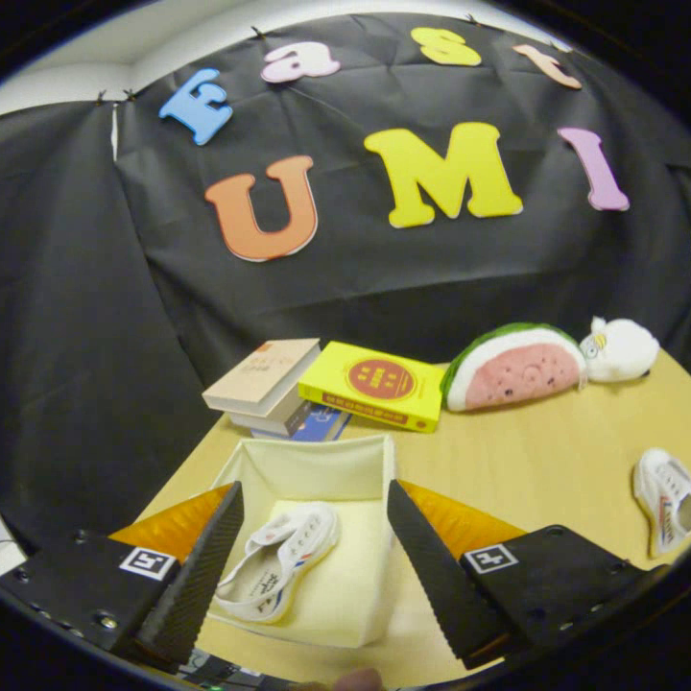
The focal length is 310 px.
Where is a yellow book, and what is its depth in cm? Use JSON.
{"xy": [374, 384], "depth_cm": 56.7}
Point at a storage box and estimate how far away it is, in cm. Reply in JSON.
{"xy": [317, 461], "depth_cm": 34.5}
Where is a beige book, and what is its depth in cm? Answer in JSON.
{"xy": [264, 374], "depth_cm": 64.4}
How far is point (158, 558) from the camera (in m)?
0.064
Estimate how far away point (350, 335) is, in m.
0.829
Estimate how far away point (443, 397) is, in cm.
55.0
